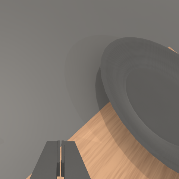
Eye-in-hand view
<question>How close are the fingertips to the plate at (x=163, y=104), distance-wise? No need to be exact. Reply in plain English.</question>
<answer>The fingertips are 6 inches from the plate at (x=163, y=104).</answer>
